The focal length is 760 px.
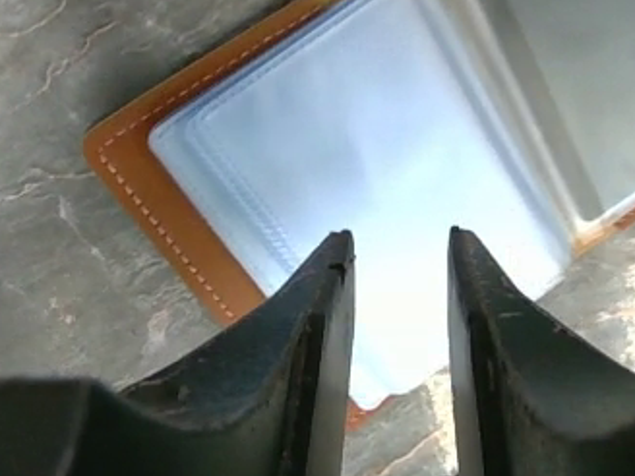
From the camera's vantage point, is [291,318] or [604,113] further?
[604,113]

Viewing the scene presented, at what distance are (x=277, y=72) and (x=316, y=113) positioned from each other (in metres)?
0.01

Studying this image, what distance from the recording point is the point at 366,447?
0.22 meters

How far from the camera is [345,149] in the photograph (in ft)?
0.56

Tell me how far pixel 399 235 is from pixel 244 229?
38 millimetres

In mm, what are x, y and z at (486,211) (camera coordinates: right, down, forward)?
(43, -7, 188)

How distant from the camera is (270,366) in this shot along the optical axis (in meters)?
0.09

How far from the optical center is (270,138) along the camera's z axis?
16.7 centimetres

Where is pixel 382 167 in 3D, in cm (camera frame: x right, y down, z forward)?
(1.5, -1.7, 17.6)

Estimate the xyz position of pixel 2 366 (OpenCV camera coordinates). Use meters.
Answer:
(-0.069, 0.028, 0.180)

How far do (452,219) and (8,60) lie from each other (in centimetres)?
10.4

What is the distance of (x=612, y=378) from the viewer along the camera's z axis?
0.254 ft

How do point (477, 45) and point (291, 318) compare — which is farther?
point (477, 45)

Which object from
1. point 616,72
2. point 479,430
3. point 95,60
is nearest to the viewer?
point 479,430

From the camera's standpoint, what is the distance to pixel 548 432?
4.5 centimetres

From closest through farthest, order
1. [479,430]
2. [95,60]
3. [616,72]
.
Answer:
[479,430]
[95,60]
[616,72]

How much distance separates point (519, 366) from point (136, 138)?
0.352ft

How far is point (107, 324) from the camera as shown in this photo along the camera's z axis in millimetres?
183

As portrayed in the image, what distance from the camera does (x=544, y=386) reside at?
0.08 metres

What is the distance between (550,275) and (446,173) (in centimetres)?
4.4

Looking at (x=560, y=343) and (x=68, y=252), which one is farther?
(x=68, y=252)

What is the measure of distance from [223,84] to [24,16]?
0.132ft

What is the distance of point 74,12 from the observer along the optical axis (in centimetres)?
15.4
